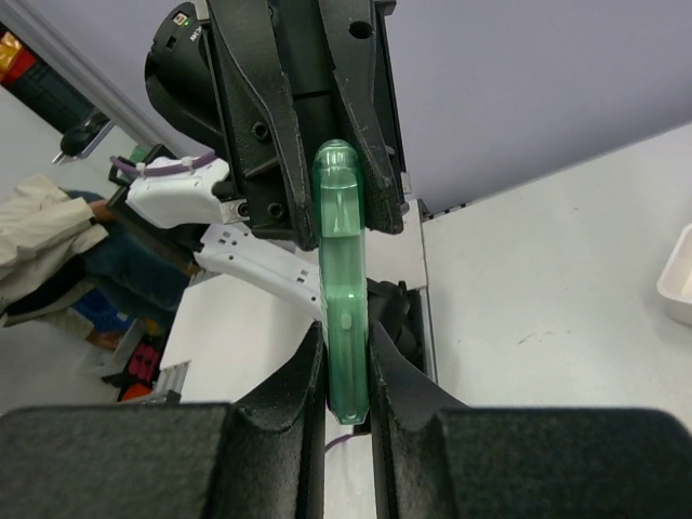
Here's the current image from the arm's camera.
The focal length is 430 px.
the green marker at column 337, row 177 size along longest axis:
7.8 cm
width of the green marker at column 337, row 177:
1.2 cm
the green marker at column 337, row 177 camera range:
10.9 cm
